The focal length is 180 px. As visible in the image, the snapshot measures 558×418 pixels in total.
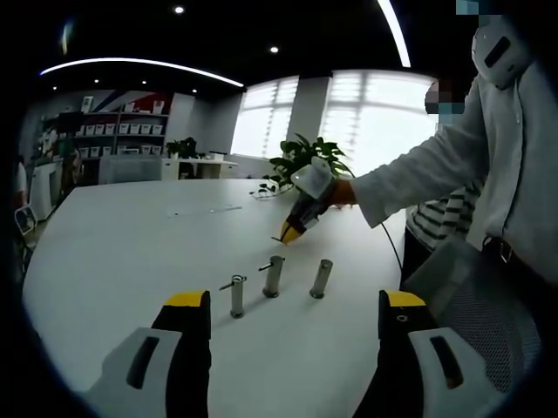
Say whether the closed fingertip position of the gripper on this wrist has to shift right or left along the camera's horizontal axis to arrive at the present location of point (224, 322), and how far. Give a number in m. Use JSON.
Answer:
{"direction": "left", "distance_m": 0.089}

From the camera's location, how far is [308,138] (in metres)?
2.858

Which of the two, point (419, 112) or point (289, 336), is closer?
point (289, 336)

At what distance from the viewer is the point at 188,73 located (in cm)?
327.6

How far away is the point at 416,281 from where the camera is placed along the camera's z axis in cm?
31.0

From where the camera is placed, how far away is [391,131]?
6.869 ft

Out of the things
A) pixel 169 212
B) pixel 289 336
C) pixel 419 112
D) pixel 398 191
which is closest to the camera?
pixel 289 336

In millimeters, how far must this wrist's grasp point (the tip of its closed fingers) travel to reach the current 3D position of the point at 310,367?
119

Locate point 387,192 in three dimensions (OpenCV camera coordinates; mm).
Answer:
(194, -39, 339)

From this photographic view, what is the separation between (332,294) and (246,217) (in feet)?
1.291

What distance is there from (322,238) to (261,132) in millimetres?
3591

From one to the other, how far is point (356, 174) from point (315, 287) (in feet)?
8.102

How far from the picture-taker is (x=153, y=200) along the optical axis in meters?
0.540

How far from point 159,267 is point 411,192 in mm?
498

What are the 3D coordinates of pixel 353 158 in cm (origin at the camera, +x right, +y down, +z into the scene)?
(88.7, -77.0, 248.9)

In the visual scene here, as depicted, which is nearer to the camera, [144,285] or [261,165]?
[144,285]

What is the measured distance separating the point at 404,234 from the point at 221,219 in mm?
769

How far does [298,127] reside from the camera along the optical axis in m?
2.951

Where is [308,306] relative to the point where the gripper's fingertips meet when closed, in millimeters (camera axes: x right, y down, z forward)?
(21, 85, 138)

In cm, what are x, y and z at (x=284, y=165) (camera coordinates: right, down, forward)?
(-3.8, -23.4, 91.4)

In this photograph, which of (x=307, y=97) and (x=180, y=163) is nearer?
(x=307, y=97)

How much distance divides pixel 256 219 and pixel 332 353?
0.473 m

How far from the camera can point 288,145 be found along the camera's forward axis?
952 millimetres

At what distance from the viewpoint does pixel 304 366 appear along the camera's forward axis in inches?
5.89

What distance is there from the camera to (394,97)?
77.63 inches

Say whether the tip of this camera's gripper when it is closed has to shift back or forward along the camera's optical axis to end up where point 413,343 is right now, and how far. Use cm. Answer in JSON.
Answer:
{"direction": "back", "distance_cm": 6.6}

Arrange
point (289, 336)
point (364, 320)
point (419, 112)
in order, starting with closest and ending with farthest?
point (289, 336) < point (364, 320) < point (419, 112)
